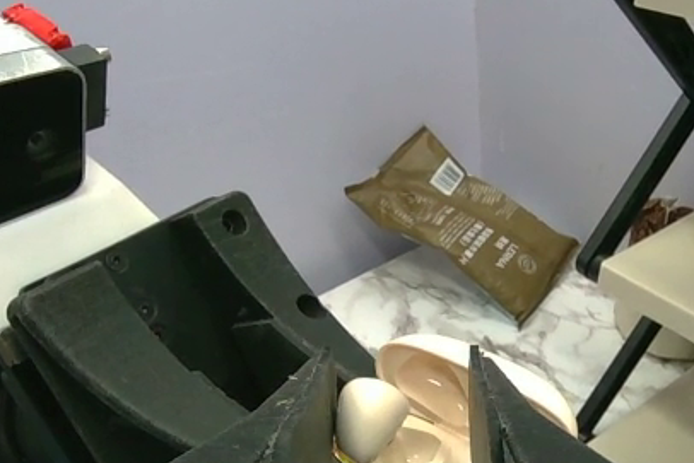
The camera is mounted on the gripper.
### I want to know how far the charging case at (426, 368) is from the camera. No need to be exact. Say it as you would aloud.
sixteen centimetres

